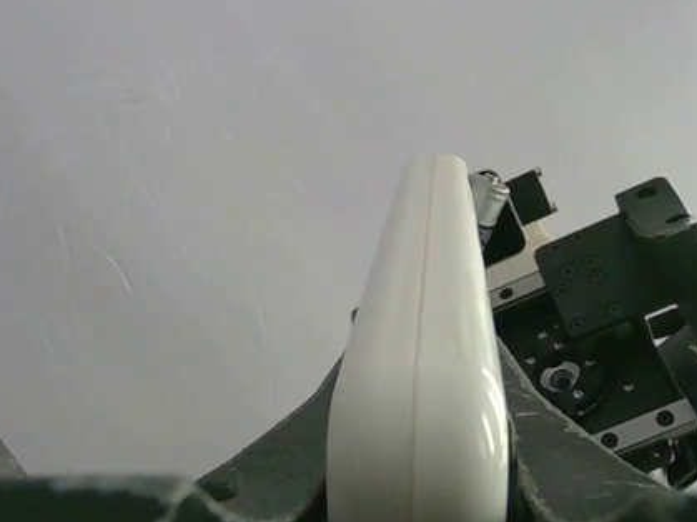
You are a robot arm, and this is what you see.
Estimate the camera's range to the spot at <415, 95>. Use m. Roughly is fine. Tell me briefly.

The range from the camera to the spot at <415, 95> is 0.82 m.

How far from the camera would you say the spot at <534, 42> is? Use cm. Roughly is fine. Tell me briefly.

In this image, the depth of the spot at <534, 42> is roughly 82 cm.

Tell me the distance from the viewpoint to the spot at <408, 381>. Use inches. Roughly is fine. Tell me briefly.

From the lens, the spot at <408, 381> is about 3 in away.

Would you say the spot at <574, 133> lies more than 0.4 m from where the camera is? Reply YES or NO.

YES

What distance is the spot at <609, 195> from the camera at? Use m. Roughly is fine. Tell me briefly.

Looking through the camera, the spot at <609, 195> is about 0.83 m away.

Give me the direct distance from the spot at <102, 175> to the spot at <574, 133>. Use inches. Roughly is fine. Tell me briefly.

Between the spot at <102, 175> and the spot at <574, 133>, the distance is 21 in.

